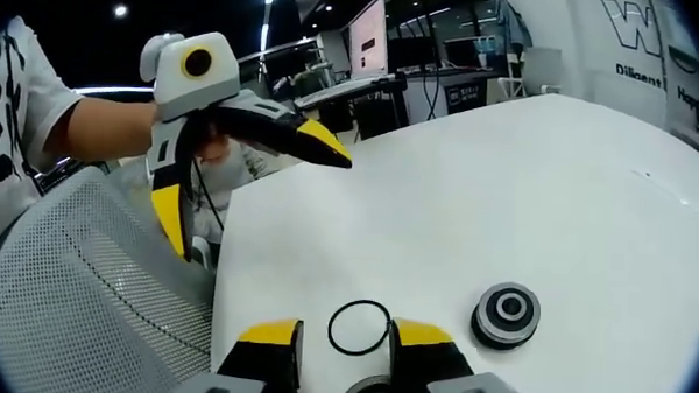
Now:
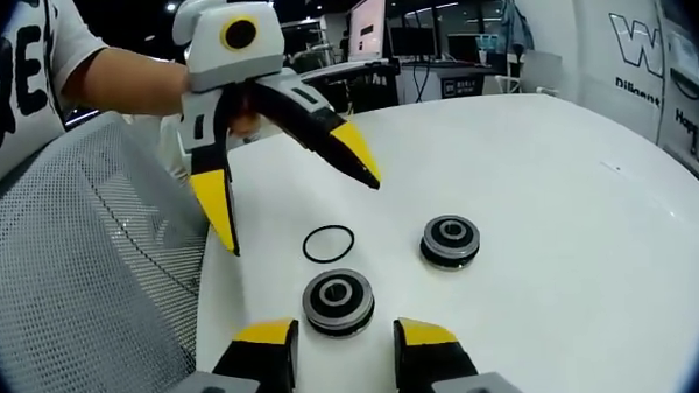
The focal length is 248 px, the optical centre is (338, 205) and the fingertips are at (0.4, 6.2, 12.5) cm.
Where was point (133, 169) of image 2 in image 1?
[120, 229]
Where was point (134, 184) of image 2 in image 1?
[123, 247]
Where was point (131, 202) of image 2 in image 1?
[122, 266]
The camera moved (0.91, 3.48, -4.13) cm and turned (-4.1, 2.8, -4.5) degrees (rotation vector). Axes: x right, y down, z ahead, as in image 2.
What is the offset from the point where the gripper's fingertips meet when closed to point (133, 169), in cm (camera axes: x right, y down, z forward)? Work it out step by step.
Match in image 1: (120, 229)
Lens distortion: too large to triangulate
Estimated depth ≈ 18.6 cm
Right of the camera ≈ -20.9 cm
Down from the camera ≈ -3.7 cm
Offset = (right, down, depth) - fingertips = (-20.9, -3.7, 18.6) - (0.4, 6.2, 12.5) = (-21.3, -9.9, 6.1) cm
Between the fingers? no
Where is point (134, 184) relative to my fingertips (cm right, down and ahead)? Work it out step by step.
Match in image 1: (123, 247)
Lens distortion: too large to triangulate
Estimated depth ≈ 18.2 cm
Right of the camera ≈ -20.1 cm
Down from the camera ≈ -2.1 cm
Offset = (right, down, depth) - fingertips = (-20.1, -2.1, 18.2) - (0.4, 6.2, 12.5) = (-20.5, -8.3, 5.7) cm
Between the fingers? no
